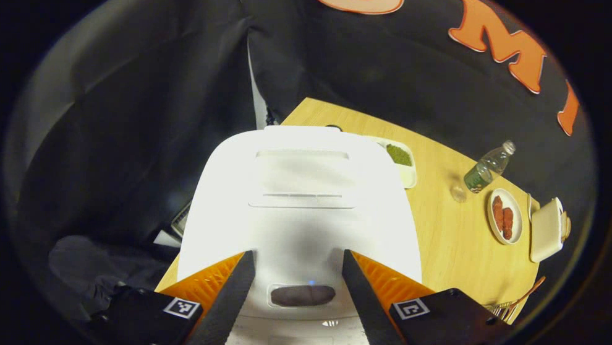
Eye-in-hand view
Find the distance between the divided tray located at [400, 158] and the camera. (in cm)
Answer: Approximately 47.0 cm
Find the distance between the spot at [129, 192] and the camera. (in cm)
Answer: Approximately 46.8 cm
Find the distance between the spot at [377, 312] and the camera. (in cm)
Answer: Approximately 7.1 cm
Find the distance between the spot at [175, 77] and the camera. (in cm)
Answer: Approximately 44.9 cm
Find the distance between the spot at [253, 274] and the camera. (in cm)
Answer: Approximately 14.6 cm
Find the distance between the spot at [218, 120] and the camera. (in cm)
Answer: Approximately 73.9 cm
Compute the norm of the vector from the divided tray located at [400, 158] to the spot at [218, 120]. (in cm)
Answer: Approximately 69.6 cm
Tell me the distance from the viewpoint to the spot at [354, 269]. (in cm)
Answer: Approximately 12.7 cm
